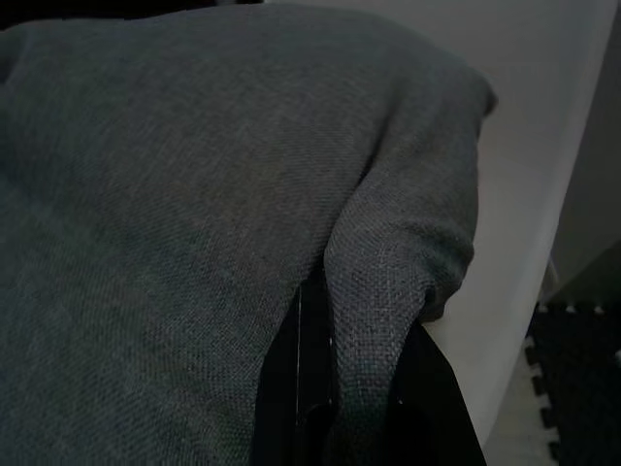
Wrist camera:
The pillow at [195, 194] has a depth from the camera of 10.3 cm.
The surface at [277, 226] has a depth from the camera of 10.1 cm.
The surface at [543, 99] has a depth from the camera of 37.8 cm.
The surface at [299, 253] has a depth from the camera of 9.8 cm.
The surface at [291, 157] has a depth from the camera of 11.0 cm.
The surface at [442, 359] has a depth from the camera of 7.2 cm.
